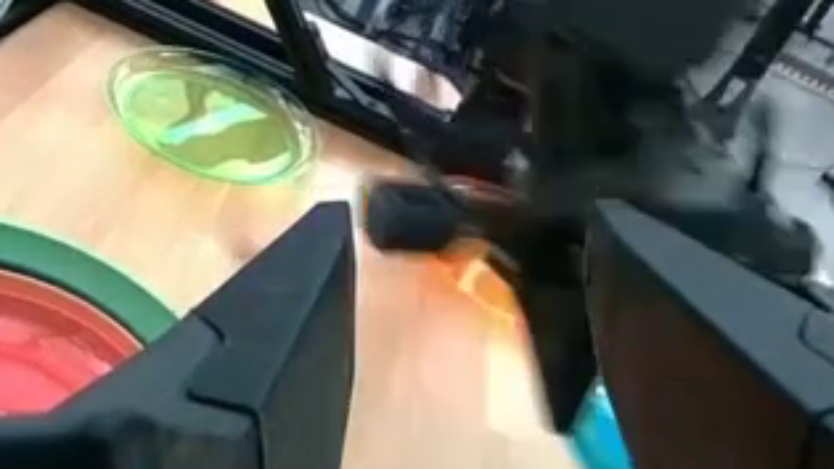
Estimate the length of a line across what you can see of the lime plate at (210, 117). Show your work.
Actual span ≈ 15.4 cm
Edges: (109, 74), (306, 165)
Span in pixels = sqrt((306 - 109)^2 + (165 - 74)^2) = 217 px
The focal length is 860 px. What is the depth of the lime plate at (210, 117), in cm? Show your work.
Depth = focal length * actual span / span in pixels = 860 * 15.4 / 217 = 61.0 cm
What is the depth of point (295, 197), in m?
0.578
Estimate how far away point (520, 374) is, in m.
0.520
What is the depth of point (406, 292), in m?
0.541
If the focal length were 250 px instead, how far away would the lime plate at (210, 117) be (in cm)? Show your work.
Depth = focal length * actual span / span in pixels = 250 * 15.4 / 217 = 17.7 cm
